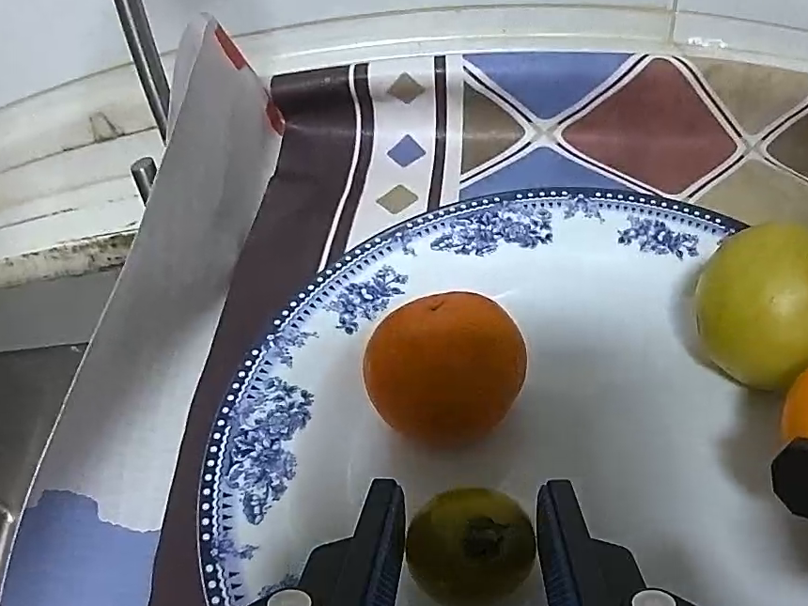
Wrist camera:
What does the orange at [447, 362] measure across? Tell me briefly. Answer: Just about 4 cm.
Quick one: depth of the large yellow-green fruit at [776, 299]? Answer in a sentence. Answer: It's 14 cm away.
Compute the norm of the vector from the large yellow-green fruit at [776, 299] to the orange at [447, 362]. Tell me briefly. Answer: Best guess: 9 cm.
